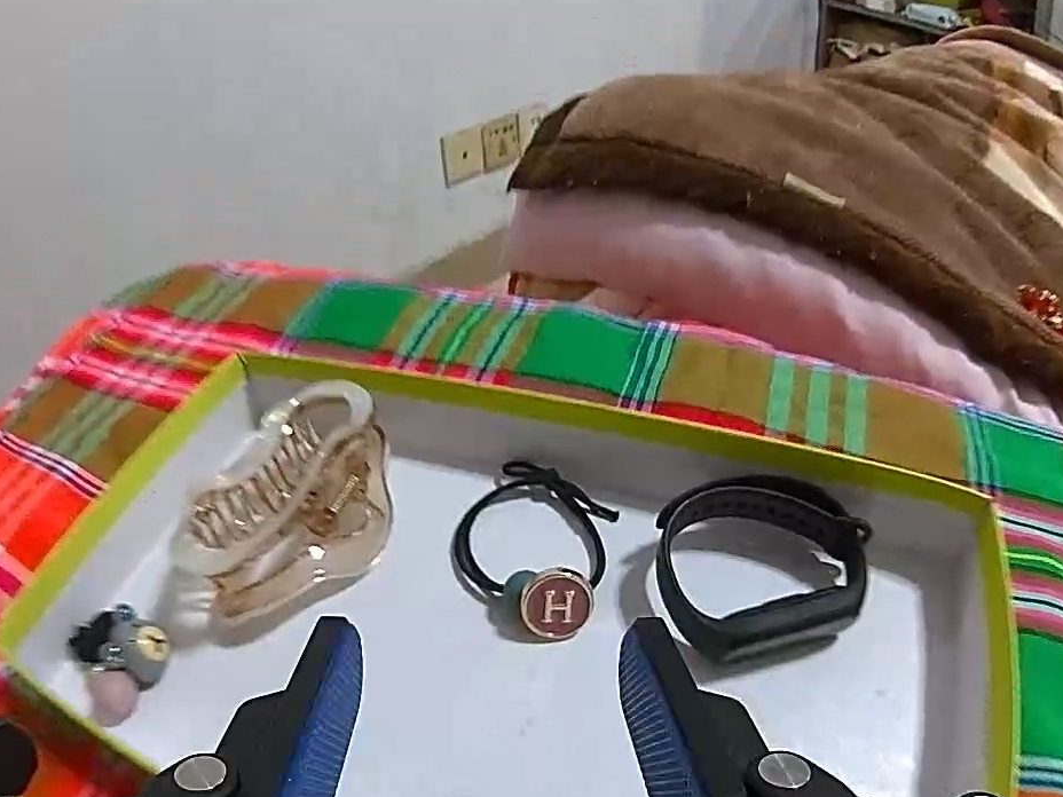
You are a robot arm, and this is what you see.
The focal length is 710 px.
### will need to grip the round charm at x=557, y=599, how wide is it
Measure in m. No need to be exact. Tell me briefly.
For the round charm at x=557, y=599, the width is 0.02 metres.

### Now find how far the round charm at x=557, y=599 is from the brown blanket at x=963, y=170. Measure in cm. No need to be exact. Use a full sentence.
The distance of the brown blanket at x=963, y=170 from the round charm at x=557, y=599 is about 49 centimetres.

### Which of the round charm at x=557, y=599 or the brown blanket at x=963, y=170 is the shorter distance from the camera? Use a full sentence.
Checking the round charm at x=557, y=599 against the brown blanket at x=963, y=170, the one with less depth is the round charm.

